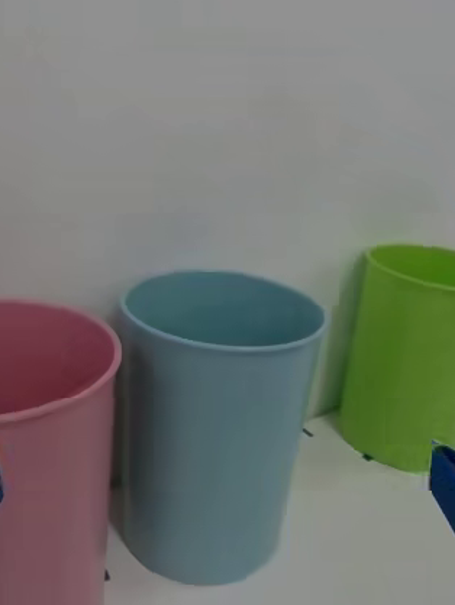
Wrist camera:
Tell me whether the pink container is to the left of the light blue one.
Yes, the pink container is to the left of the light blue one.
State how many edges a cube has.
A cube has 12 edges.
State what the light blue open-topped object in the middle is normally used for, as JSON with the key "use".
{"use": "holding trash or other small items"}
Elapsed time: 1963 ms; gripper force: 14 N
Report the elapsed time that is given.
The elapsed time is 1963 ms.
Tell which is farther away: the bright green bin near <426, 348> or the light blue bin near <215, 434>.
bright green bin
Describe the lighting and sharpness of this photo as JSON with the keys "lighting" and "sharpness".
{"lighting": "dim", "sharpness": "slightly soft"}
